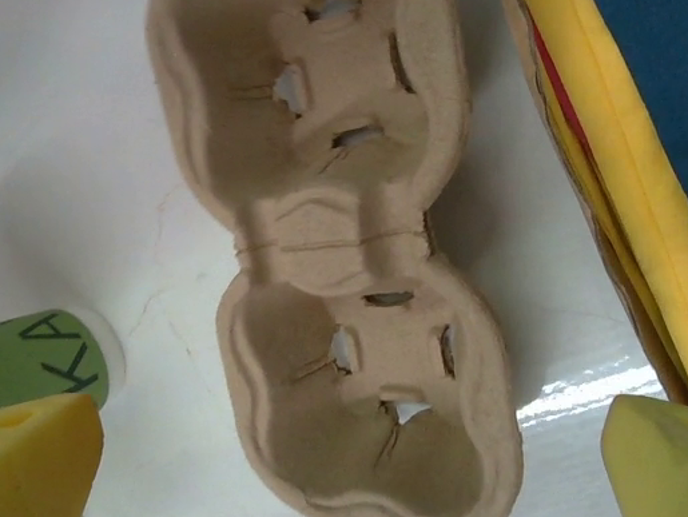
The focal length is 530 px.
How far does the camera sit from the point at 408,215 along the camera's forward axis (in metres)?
0.152

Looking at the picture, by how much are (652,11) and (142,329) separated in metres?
0.269

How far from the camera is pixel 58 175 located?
0.292m

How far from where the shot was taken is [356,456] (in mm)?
205

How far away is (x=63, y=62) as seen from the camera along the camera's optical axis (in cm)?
26.8

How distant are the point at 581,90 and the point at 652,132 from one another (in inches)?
0.73

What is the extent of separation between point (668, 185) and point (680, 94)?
0.065 feet

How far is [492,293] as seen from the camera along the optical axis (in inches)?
7.64

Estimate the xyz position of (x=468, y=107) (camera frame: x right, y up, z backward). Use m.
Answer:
(0.033, 0.040, -0.136)

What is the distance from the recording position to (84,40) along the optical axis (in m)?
0.257

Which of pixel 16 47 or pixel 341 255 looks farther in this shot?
pixel 16 47

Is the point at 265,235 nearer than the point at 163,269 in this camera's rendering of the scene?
Yes

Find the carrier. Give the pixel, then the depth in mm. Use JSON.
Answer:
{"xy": [335, 234], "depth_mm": 163}

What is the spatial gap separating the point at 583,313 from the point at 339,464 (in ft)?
0.347

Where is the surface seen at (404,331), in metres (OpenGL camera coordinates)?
(0.023, -0.028, -0.206)

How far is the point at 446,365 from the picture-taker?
0.660 ft

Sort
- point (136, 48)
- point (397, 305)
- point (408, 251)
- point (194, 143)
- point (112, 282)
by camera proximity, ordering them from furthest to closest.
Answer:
1. point (112, 282)
2. point (136, 48)
3. point (397, 305)
4. point (194, 143)
5. point (408, 251)

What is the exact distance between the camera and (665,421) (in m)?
0.080
